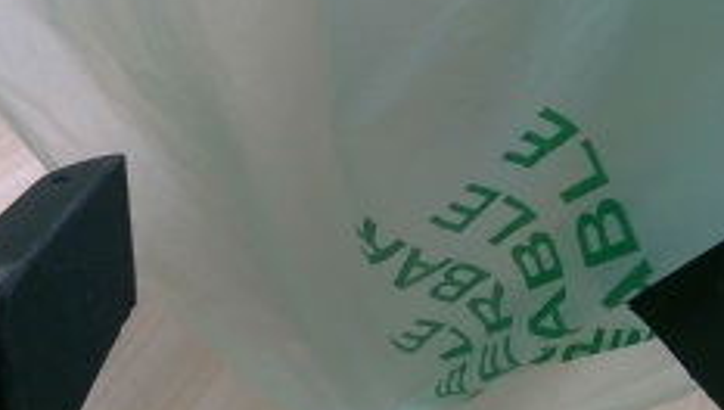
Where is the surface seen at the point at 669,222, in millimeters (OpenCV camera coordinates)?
(34, 2, 78)

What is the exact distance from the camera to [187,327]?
16.0 centimetres

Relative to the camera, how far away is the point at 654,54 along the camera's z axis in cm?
6.7

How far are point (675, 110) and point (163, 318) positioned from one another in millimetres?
128

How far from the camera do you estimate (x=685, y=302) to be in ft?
0.295

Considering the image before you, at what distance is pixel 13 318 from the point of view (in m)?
0.064

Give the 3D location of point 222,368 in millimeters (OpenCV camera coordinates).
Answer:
(-33, 38, 159)

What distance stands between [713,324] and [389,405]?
0.207 ft

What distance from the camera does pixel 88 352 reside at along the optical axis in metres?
0.082

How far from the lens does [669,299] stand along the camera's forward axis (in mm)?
92

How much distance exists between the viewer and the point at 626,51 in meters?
0.067

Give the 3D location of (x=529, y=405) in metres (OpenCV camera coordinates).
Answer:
(0.035, 0.041, 0.146)

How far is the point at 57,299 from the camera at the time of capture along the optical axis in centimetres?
7.3

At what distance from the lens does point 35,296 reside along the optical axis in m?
0.068
